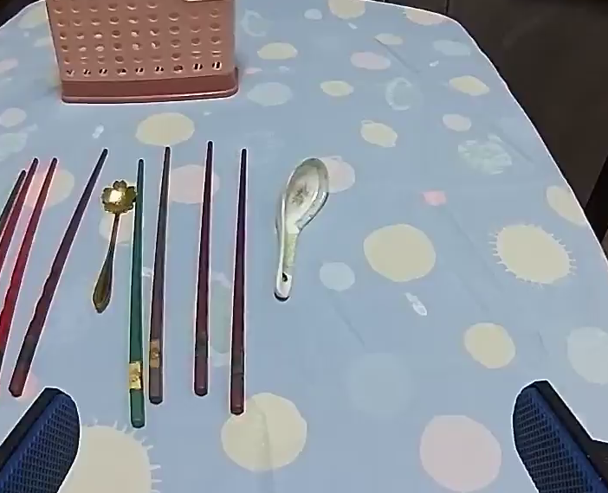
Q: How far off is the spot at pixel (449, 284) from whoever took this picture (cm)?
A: 35.7 cm
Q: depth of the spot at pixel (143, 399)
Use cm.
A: 28.5 cm
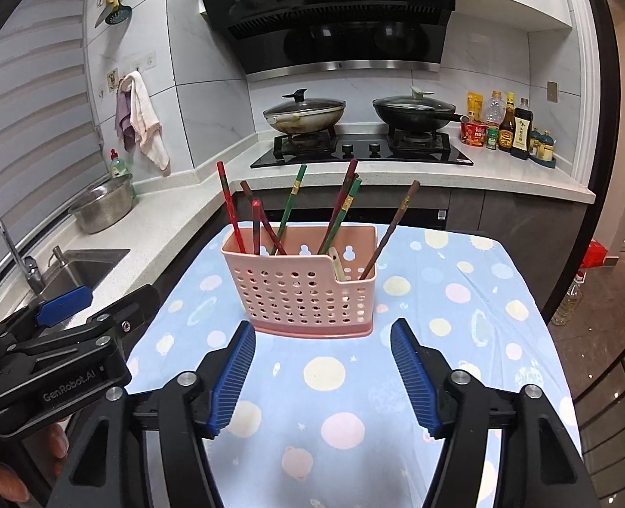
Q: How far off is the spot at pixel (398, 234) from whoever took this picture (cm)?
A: 53.1 cm
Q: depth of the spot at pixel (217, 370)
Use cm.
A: 8.1 cm
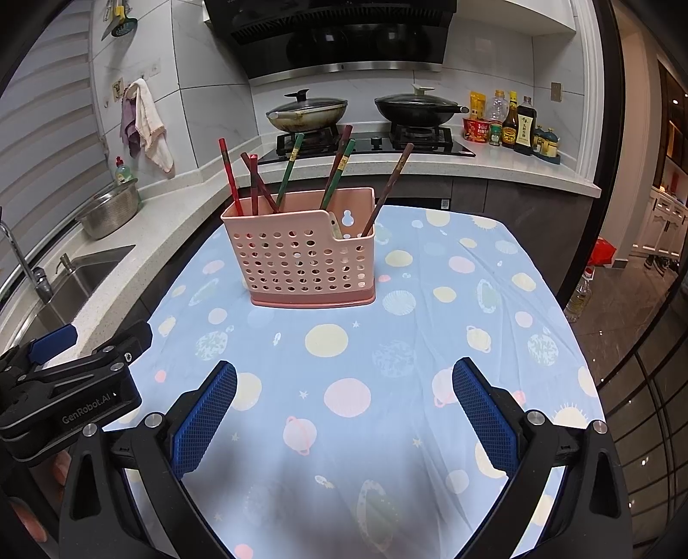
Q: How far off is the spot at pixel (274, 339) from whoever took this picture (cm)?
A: 33.4 cm
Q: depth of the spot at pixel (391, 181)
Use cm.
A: 30.1 cm
